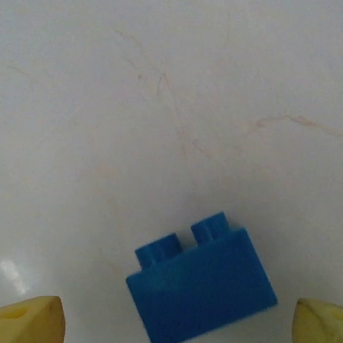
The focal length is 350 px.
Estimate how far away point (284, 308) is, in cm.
10.8
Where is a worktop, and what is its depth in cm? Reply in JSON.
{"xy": [159, 83], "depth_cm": 11.8}
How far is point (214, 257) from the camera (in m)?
0.081
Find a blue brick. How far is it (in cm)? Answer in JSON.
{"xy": [202, 287], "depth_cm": 8.1}
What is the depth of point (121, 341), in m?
0.114
